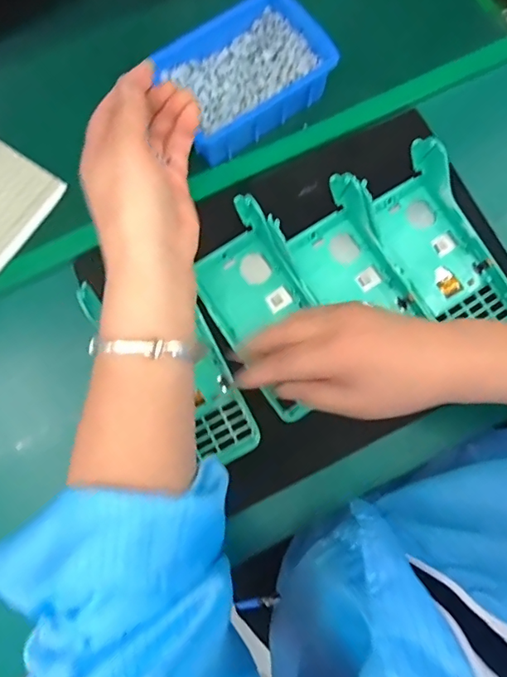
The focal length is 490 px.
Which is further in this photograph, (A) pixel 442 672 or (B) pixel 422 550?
(B) pixel 422 550

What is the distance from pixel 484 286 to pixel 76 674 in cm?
38.7

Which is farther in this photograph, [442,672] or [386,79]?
[386,79]

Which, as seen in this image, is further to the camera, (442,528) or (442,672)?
(442,528)

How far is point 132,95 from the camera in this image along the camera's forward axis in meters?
0.291

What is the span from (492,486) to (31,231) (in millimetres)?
416

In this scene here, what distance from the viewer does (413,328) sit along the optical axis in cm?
31.6

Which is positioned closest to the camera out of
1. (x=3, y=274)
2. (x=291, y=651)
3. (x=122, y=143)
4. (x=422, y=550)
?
(x=122, y=143)

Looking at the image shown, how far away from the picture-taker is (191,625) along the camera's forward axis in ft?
0.825

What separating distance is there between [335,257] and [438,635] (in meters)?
0.294

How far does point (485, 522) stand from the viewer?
29.2 centimetres

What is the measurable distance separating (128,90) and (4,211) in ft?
0.682

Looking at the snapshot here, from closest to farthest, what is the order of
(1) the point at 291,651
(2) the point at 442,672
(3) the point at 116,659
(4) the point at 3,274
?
(2) the point at 442,672 → (3) the point at 116,659 → (1) the point at 291,651 → (4) the point at 3,274

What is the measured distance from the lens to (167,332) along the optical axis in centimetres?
27.1

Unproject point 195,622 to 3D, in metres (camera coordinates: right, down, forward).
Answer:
(-0.028, 0.136, 0.254)

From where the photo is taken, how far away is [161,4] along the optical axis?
0.492m

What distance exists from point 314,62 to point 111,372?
32.6 cm

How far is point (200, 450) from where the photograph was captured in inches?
16.18

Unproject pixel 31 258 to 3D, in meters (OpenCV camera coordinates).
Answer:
(-0.203, -0.074, 0.449)

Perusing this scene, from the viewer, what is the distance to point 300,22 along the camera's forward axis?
40.6cm

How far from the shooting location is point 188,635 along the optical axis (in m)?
0.248

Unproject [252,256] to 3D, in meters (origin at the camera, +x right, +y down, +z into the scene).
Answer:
(-0.001, -0.073, 0.430)

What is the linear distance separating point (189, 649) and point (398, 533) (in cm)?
14.4
